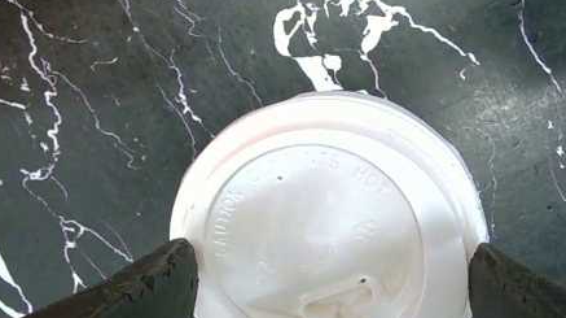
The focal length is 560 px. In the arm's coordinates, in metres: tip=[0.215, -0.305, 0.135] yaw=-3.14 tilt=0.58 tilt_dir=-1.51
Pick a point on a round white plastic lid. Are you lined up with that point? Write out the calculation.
Round white plastic lid: at (328, 213)
Spot straight below the gripper: (330, 252)
Gap right in the image ~ 0.000 m
Gap up in the image ~ 0.012 m
Image right, in the arm's axes = (cos(yaw), sin(yaw)) = (cos(-3.14), sin(-3.14)) = (-1.000, -0.002)
Image up, in the arm's axes = (-sin(yaw), cos(yaw)) = (0.002, -1.000)
Move = gap right * image right + gap up * image up = 0.000 * (-1.000, -0.002) + 0.012 * (0.002, -1.000) = (0.000, -0.012) m
New position = tip + move = (0.215, -0.305) + (0.000, -0.012) = (0.215, -0.317) m
Length of the move = sqrt(0.000**2 + (-0.012)**2) = 0.012 m
Lined up (within 0.02 m)? 0.012 < 0.02, so yes
